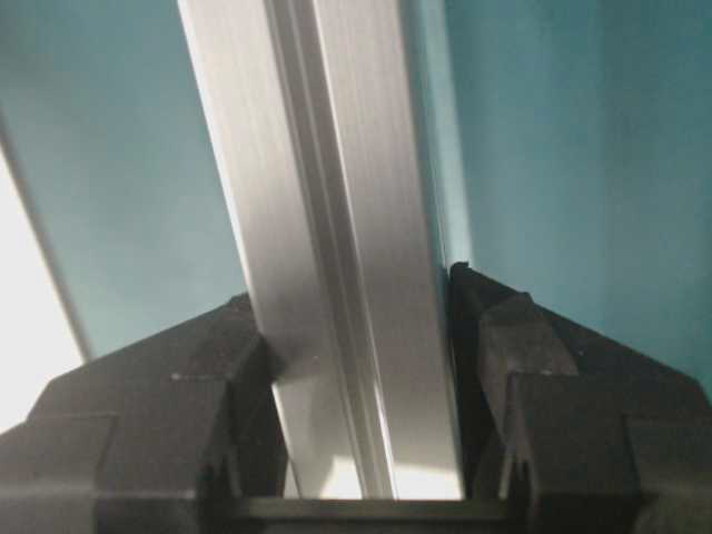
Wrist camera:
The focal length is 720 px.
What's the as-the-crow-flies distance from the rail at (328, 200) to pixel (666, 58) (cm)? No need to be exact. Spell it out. thirty-five centimetres
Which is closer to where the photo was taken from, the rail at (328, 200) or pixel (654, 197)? the rail at (328, 200)
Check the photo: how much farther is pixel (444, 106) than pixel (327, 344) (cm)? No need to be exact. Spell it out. thirty-one centimetres
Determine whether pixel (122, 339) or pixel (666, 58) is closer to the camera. pixel (666, 58)
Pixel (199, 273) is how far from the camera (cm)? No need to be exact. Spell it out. fifty centimetres
